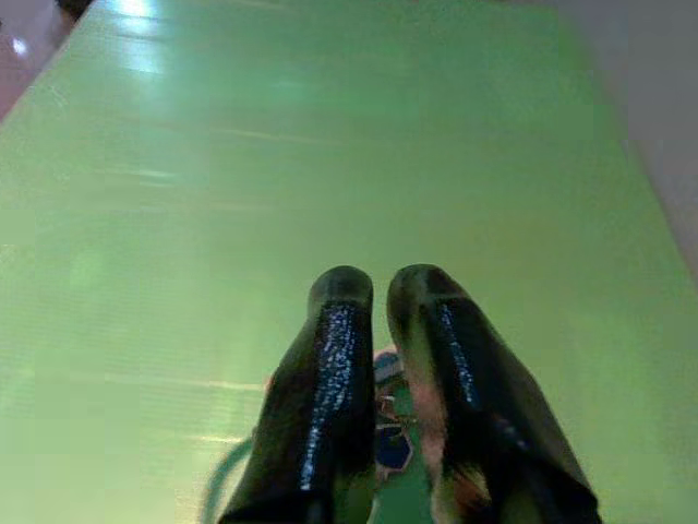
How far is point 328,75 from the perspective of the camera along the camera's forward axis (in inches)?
12.99

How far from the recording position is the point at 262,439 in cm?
6.0

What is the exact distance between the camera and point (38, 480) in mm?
174

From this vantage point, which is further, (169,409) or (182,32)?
(182,32)

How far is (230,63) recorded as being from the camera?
13.07 inches

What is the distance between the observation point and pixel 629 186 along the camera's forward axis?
0.919 feet

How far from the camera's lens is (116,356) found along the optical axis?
0.664ft

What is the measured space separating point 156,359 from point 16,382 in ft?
0.19

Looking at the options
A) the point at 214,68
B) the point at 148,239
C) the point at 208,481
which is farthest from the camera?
the point at 214,68

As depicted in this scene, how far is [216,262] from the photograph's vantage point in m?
0.23

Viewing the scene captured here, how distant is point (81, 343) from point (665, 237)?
32.0 cm

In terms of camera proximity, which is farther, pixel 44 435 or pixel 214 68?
pixel 214 68

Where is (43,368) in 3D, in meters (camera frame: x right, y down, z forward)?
(-0.138, 0.049, 0.198)

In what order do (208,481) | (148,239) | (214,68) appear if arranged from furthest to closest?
(214,68) > (148,239) > (208,481)

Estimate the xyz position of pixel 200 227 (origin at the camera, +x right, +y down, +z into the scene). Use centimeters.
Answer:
(-8.3, -1.8, 24.5)

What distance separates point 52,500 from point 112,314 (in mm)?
79

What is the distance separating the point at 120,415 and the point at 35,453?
3.3 cm

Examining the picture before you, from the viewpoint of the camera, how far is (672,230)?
261 mm

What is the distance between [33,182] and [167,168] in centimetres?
7.6

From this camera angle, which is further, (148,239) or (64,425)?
(148,239)

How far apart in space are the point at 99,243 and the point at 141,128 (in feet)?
0.31

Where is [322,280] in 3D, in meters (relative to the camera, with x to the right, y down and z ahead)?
(-0.006, 0.005, 0.100)

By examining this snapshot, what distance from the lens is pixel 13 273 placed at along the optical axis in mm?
224
